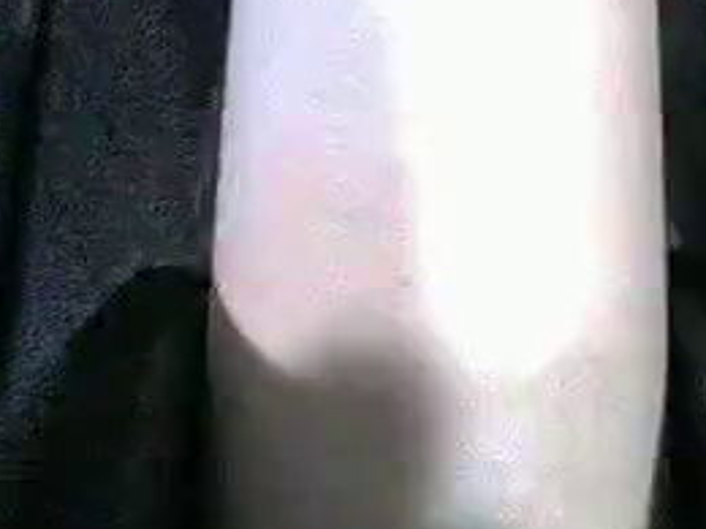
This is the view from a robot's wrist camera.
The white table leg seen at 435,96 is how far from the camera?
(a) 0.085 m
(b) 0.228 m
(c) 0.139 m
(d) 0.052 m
(a)

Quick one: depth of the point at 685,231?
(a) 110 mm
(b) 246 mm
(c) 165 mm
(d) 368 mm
(a)

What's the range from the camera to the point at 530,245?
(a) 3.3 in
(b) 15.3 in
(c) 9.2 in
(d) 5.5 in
(a)

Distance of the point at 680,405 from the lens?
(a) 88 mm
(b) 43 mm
(a)

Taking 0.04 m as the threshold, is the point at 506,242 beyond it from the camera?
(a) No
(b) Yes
(b)

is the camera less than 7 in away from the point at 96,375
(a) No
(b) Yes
(b)

